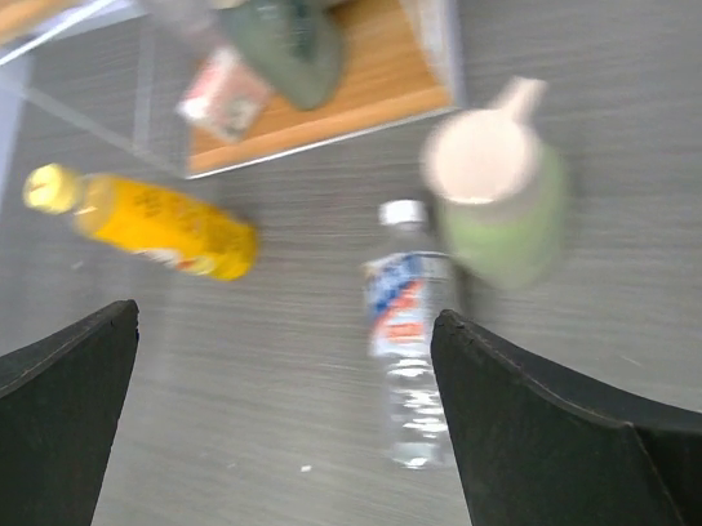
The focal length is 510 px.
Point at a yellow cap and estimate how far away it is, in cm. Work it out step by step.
Position in the image: (49, 191)
Opposite edges: (48, 213), (52, 164)
Apparent size = sqrt((52 - 48)^2 + (213 - 164)^2) = 49 px
Real size ≈ 3.3 cm
Depth = focal length * real size / apparent size = 510 * 3.3 / 49 = 34.3 cm
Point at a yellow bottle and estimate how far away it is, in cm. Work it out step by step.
Position in the image: (161, 223)
Opposite edges: (129, 250), (152, 186)
Apparent size = sqrt((152 - 129)^2 + (250 - 186)^2) = 68 px
Real size ≈ 5.4 cm
Depth = focal length * real size / apparent size = 510 * 5.4 / 68 = 40.5 cm
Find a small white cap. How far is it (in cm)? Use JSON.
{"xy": [401, 210], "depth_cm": 39.1}
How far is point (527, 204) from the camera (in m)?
0.25
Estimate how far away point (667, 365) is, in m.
0.33
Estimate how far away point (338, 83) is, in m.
0.48
